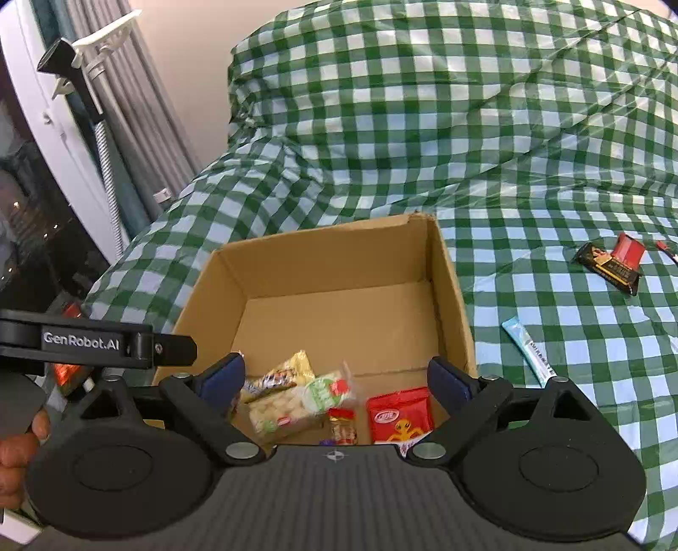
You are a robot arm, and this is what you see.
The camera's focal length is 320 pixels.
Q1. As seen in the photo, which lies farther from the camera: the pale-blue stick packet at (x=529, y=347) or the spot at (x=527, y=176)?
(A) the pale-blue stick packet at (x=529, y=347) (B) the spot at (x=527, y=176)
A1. (B)

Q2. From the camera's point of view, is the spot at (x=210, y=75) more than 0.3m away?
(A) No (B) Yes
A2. (B)

